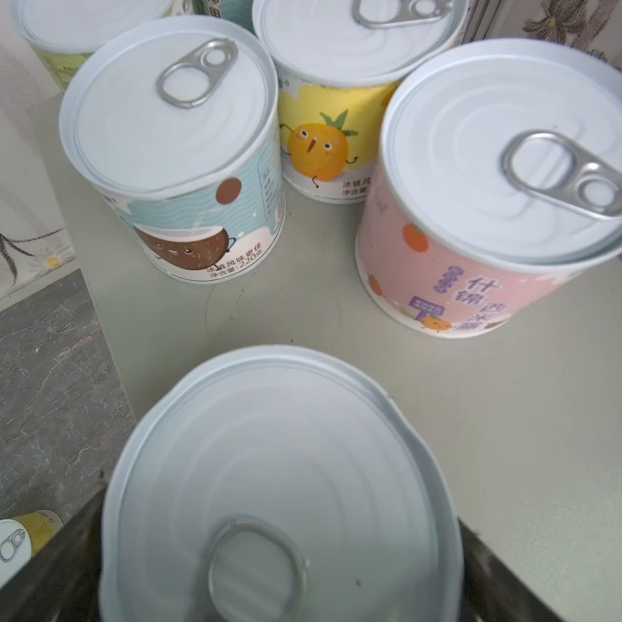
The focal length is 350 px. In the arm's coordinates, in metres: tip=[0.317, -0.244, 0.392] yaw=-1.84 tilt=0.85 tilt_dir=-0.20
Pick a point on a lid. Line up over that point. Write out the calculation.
Lid: pixel (291, 463)
Spot straight below the gripper: (262, 508)
Gap right in the picture ≈ 0.008 m
Gap up in the picture ≈ 0.011 m
Picture right, in the arm's axes = (cos(yaw), sin(yaw)) = (cos(-1.84), sin(-1.84)) = (-0.266, -0.964)
Picture up, in the arm's axes = (-sin(yaw), cos(yaw)) = (0.964, -0.266)
Move = gap right * picture right + gap up * picture up = 0.008 * (-0.266, -0.964) + 0.011 * (0.964, -0.266) = (0.008, -0.011) m
New position = tip + move = (0.317, -0.244) + (0.008, -0.011) = (0.325, -0.255) m
Length of the move = sqrt(0.008^2 + (-0.011)^2) = 0.014 m
Already lined up (within 0.02 m)? 0.014 < 0.02, so yes
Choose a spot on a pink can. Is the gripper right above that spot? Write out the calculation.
Pink can: pixel (525, 173)
Spot straight below the gripper: (262, 508)
Gap right in the picture ≈ 0.076 m
Gap up in the picture ≈ 0.079 m
Picture right, in the arm's axes = (cos(yaw), sin(yaw)) = (cos(-1.84), sin(-1.84)) = (-0.266, -0.964)
Picture up, in the arm's axes = (-sin(yaw), cos(yaw)) = (0.964, -0.266)
Move = gap right * picture right + gap up * picture up = 0.076 * (-0.266, -0.964) + 0.079 * (0.964, -0.266) = (0.056, -0.094) m
New position = tip + move = (0.317, -0.244) + (0.056, -0.094) = (0.373, -0.338) m
Length of the move = sqrt(0.056^2 + (-0.094)^2) = 0.109 m
Lined up (within 0.02 m)? 0.109 >= 0.02, so no
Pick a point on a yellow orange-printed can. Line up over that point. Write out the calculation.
Yellow orange-printed can: pixel (345, 53)
Spot straight below the gripper: (262, 508)
Gap right in the picture ≈ 0.032 m
Gap up in the picture ≈ 0.132 m
Picture right, in the arm's axes = (cos(yaw), sin(yaw)) = (cos(-1.84), sin(-1.84)) = (-0.266, -0.964)
Picture up, in the arm's axes = (-sin(yaw), cos(yaw)) = (0.964, -0.266)
Move = gap right * picture right + gap up * picture up = 0.032 * (-0.266, -0.964) + 0.132 * (0.964, -0.266) = (0.119, -0.066) m
New position = tip + move = (0.317, -0.244) + (0.119, -0.066) = (0.436, -0.310) m
Length of the move = sqrt(0.119^2 + (-0.066)^2) = 0.136 m
Already lined up (within 0.02 m)? 0.136 >= 0.02, so no
